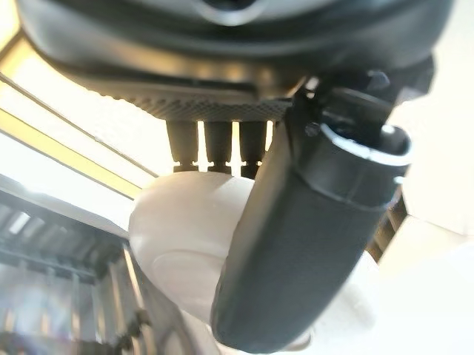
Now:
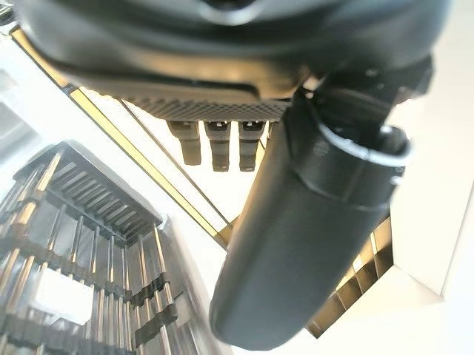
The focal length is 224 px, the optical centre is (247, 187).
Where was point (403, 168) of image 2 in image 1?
on the gripper
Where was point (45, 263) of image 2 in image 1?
out of view
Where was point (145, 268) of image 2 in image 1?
[121, 306]
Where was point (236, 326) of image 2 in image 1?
moved
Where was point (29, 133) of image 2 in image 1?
out of view
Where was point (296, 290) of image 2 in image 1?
on the gripper
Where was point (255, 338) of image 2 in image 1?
moved
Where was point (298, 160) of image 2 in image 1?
on the gripper
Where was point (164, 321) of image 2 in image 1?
out of view
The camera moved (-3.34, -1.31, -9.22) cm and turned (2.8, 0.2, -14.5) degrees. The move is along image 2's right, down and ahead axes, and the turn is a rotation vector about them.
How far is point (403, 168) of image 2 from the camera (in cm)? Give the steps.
Same point in image 1: it moves with the camera, so can't triangulate
Depth by eye ~ 5.2 cm
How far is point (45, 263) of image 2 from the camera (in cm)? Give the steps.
Same point in image 1: out of view, so can't triangulate
Depth by eye ~ 26.4 cm
